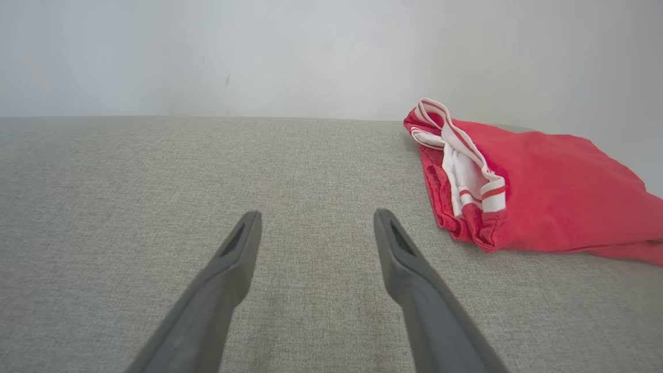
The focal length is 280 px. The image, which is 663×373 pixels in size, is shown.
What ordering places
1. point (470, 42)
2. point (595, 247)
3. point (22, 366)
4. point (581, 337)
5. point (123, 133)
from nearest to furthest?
point (22, 366), point (581, 337), point (595, 247), point (123, 133), point (470, 42)

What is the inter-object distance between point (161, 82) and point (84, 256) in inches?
16.06

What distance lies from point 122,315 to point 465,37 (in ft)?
1.782

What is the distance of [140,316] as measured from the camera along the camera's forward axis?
0.462ft

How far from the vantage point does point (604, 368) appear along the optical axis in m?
0.136

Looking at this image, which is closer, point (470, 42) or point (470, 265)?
point (470, 265)

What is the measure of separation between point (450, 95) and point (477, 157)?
13.28 inches

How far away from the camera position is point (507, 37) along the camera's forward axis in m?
0.456

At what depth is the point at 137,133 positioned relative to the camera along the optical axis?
0.992ft

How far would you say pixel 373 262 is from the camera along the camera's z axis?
0.584 feet

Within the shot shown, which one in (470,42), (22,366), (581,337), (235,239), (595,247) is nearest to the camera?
(235,239)

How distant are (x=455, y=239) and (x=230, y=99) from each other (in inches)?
17.66

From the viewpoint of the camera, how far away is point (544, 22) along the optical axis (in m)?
0.444

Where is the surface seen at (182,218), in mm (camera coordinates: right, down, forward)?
(-107, 23, 197)

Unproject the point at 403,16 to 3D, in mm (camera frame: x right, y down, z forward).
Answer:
(108, -255, 439)

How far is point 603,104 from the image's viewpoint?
51.8 cm

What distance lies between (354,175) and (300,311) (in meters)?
0.137

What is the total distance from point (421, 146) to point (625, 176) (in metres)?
0.184

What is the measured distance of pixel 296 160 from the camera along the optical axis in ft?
0.881

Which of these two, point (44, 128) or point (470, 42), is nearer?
point (44, 128)

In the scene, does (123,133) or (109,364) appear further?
(123,133)

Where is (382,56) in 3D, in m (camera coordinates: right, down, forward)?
(0.083, -0.210, 0.468)

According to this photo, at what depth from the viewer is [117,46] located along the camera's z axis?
17.64 inches
